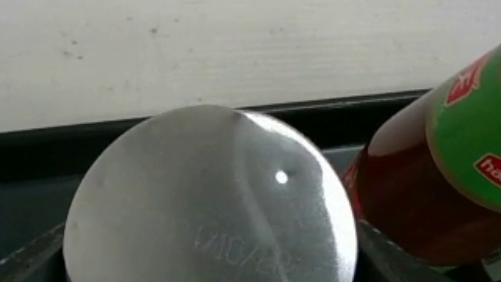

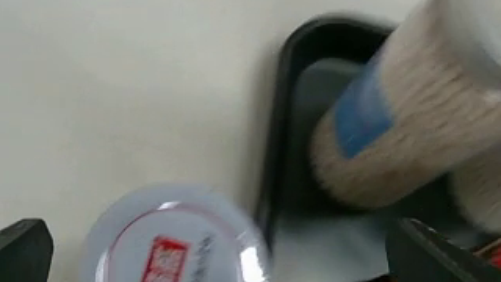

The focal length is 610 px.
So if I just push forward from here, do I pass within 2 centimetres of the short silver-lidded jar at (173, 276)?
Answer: No
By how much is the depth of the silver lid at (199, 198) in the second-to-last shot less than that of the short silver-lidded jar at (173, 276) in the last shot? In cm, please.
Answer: 7.3
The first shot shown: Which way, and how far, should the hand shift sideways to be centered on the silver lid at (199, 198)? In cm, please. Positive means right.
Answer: -0.2
